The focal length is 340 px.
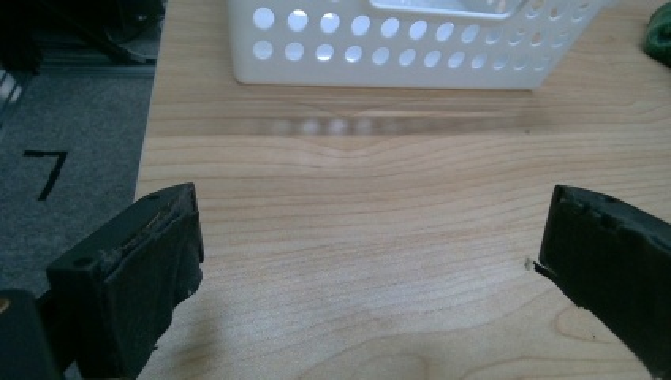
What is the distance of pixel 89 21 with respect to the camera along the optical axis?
1.200 meters

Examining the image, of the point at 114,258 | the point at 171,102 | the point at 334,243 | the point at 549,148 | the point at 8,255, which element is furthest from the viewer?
the point at 8,255

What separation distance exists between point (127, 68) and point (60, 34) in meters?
0.257

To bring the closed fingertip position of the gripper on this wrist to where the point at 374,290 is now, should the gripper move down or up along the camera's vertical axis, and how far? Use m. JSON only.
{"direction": "down", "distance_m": 0.028}

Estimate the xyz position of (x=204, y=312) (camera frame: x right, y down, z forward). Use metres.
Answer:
(-0.040, 0.038, 0.106)

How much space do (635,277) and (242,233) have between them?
10.9 cm

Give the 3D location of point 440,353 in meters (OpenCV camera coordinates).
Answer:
(0.034, 0.053, 0.111)

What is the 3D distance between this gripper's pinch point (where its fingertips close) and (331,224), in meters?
0.024

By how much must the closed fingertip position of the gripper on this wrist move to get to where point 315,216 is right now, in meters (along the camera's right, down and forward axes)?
(-0.017, 0.003, 0.021)

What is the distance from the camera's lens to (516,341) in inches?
4.66

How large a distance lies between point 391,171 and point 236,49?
0.095m

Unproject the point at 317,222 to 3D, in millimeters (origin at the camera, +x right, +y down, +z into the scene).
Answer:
(-7, 12, 133)

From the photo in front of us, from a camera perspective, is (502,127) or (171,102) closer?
(171,102)

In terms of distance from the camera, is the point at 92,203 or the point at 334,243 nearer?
the point at 334,243

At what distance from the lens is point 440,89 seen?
20.7cm

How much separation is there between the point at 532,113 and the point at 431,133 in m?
0.080

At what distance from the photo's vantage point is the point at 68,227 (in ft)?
2.677

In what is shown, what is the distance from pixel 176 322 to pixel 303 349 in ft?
0.128

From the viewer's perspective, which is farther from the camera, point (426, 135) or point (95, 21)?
point (95, 21)

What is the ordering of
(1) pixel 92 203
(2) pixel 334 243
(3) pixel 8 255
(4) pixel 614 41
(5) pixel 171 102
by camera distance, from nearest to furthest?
(2) pixel 334 243
(5) pixel 171 102
(4) pixel 614 41
(3) pixel 8 255
(1) pixel 92 203

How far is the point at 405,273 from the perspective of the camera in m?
0.127

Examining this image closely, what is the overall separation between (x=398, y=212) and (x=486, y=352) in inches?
2.31

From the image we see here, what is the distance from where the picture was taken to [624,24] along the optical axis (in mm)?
343

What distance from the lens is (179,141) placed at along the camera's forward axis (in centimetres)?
14.5

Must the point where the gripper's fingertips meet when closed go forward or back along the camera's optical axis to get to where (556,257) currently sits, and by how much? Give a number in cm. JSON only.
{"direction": "back", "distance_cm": 2.9}

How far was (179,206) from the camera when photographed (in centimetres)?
7.7

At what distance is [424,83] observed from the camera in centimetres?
20.1
